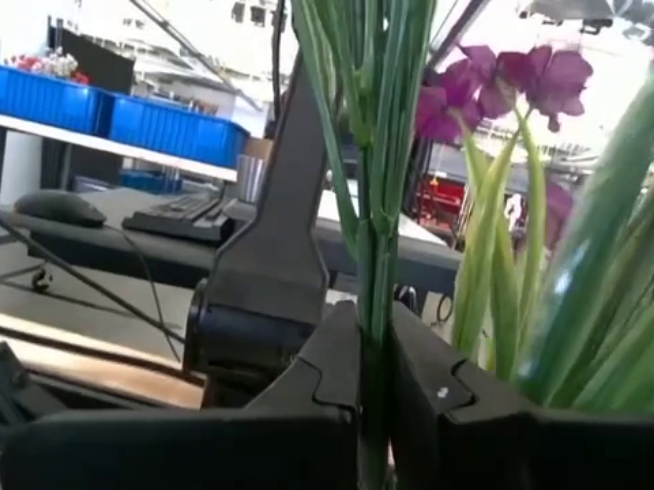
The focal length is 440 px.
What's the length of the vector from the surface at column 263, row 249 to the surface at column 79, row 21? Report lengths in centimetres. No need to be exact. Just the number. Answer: 407
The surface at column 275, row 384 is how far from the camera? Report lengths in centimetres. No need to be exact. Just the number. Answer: 6
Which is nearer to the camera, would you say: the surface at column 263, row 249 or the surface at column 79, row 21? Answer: surface at column 263, row 249
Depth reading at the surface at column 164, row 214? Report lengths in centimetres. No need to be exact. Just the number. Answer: 72
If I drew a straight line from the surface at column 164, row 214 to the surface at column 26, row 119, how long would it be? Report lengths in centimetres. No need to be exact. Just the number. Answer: 148
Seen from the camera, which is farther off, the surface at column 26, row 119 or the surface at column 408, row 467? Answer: surface at column 26, row 119
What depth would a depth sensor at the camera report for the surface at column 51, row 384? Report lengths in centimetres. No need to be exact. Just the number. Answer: 32
